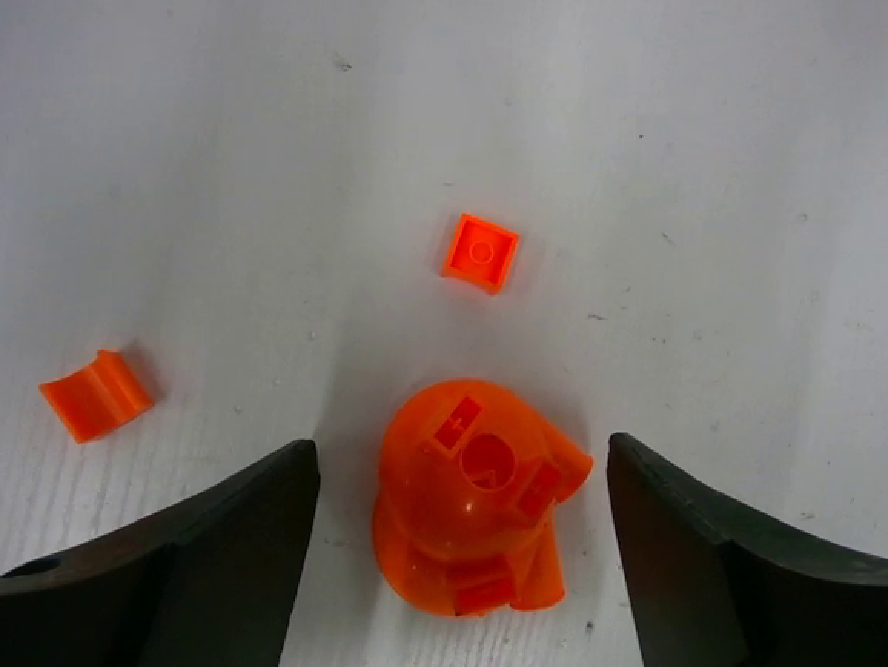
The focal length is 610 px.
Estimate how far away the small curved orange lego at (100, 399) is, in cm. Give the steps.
Physical span ~ 1.6 cm
Edges: (83, 368), (117, 428)
Span in the image = sqrt((117 - 83)**2 + (428 - 368)**2) = 69 px
Depth = focal length * physical span / span in the image = 610 * 1.6 / 69 = 14.1 cm
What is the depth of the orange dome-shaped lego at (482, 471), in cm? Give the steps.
Physical span ~ 5.6 cm
Edges: (452, 615), (501, 386)
Span in the image = sqrt((501 - 452)**2 + (615 - 386)**2) = 234 px
Depth = focal length * physical span / span in the image = 610 * 5.6 / 234 = 14.6 cm
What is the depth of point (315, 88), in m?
0.156
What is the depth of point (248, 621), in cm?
10.5
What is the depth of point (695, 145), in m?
0.174
